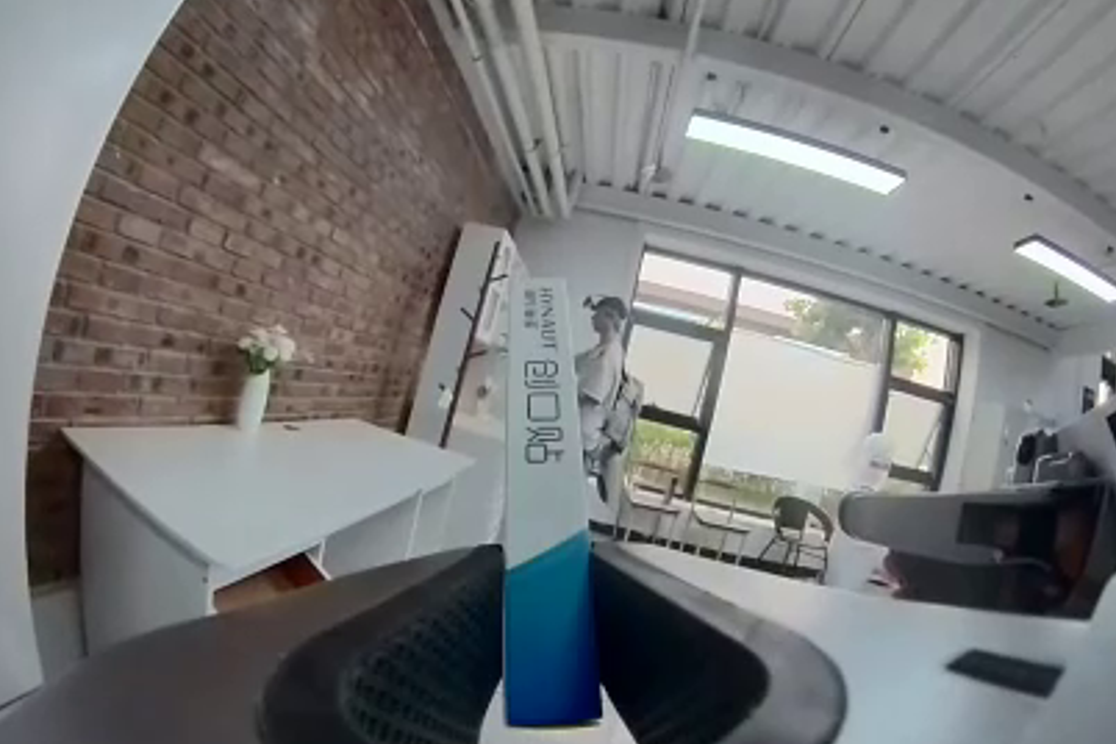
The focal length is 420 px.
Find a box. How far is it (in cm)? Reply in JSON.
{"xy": [548, 495], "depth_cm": 10.5}
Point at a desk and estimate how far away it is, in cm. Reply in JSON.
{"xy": [237, 481], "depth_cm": 76.5}
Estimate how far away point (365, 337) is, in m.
1.790
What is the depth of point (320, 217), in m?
1.321
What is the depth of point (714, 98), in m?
2.151
